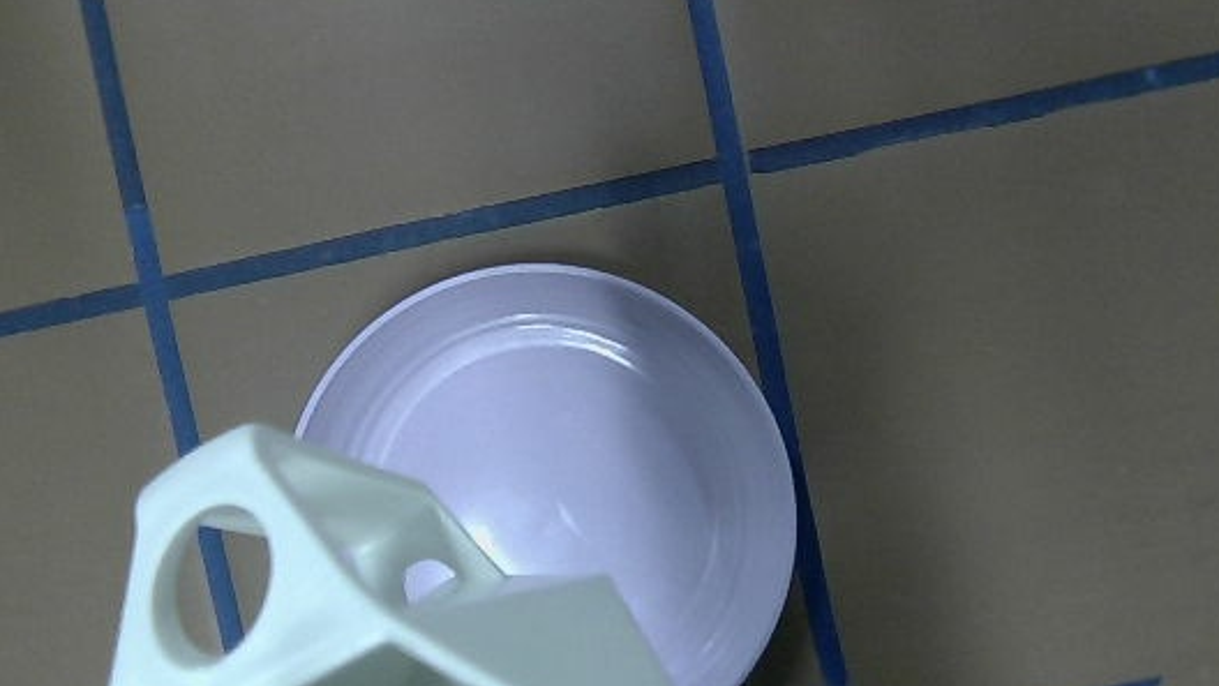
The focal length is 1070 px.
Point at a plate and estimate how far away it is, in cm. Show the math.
Position in the image: (569, 412)
Opposite edges: (400, 305), (786, 587)
Size in pixels = sqrt((786 - 400)^2 + (587 - 305)^2) = 478 px
Actual size ≈ 18.3 cm
Depth = focal length * actual size / size in pixels = 1070 * 18.3 / 478 = 41.0 cm
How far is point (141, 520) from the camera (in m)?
0.16
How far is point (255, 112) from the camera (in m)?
0.42
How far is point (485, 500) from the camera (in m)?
0.43
